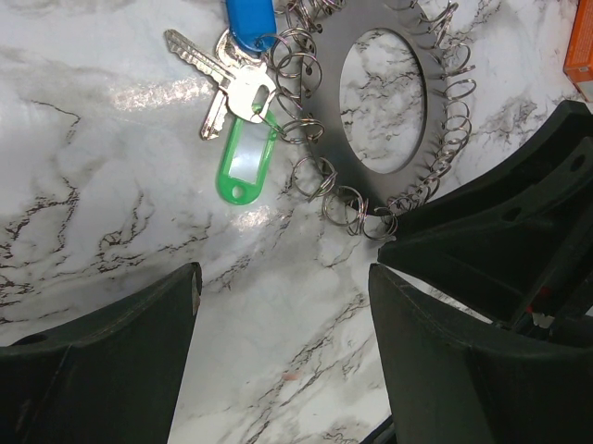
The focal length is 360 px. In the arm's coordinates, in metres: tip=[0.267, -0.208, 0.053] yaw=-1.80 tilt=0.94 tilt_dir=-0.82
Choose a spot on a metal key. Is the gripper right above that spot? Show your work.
Metal key: at (242, 82)
Where the gripper would land: (237, 255)
Error right in the image ≈ 0.002 m
Error up in the image ≈ 0.081 m
Image right, in the arm's axes = (cos(yaw), sin(yaw)) = (cos(-1.80), sin(-1.80)) = (-0.227, -0.974)
Image up, in the arm's axes = (-sin(yaw), cos(yaw)) = (0.974, -0.227)
Move = error right × image right + error up × image up = 0.002 × (-0.227, -0.974) + 0.081 × (0.974, -0.227) = (0.078, -0.020) m
Goal = tip + move = (0.267, -0.208) + (0.078, -0.020) = (0.345, -0.228) m
Length of the move = √(0.078² + (-0.020)²) = 0.081 m
Lined up (within 0.02 m)? 0.081 ≥ 0.02, so no
